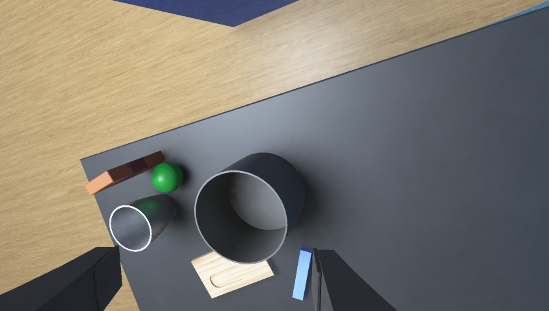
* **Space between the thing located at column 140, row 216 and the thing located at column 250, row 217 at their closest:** 7.6 cm
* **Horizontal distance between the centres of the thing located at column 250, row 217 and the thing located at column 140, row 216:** 16.5 cm
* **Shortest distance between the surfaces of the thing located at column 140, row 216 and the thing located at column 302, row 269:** 19.0 cm
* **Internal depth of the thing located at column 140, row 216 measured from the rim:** 7.9 cm
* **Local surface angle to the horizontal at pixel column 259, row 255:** 90°
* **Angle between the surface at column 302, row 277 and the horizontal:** 0°
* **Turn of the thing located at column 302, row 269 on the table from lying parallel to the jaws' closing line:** 82°
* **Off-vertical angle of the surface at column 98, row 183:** 90°
